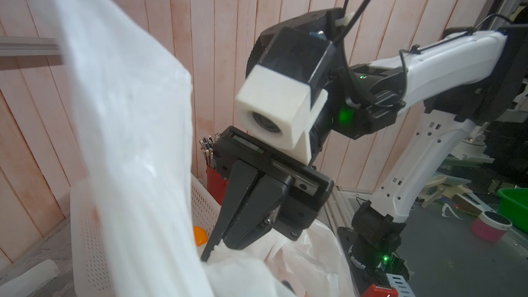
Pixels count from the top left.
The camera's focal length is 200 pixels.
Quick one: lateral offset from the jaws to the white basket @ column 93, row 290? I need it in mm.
218 mm to the left
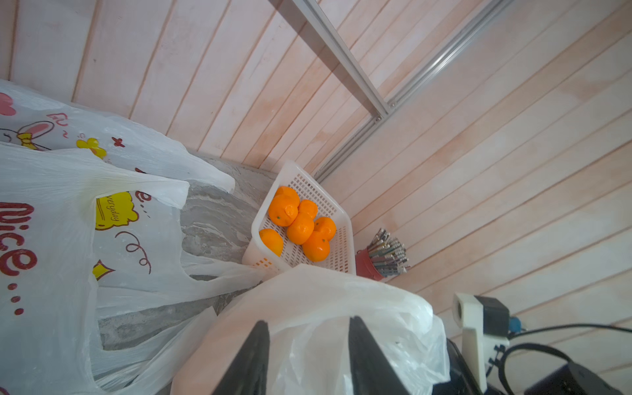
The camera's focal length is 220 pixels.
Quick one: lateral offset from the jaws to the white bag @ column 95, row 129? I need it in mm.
330 mm to the left
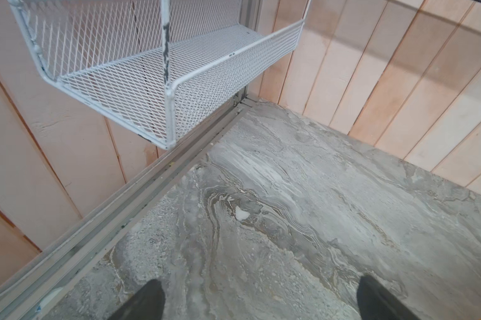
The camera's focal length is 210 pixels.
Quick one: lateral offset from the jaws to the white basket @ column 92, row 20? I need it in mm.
139 mm to the left
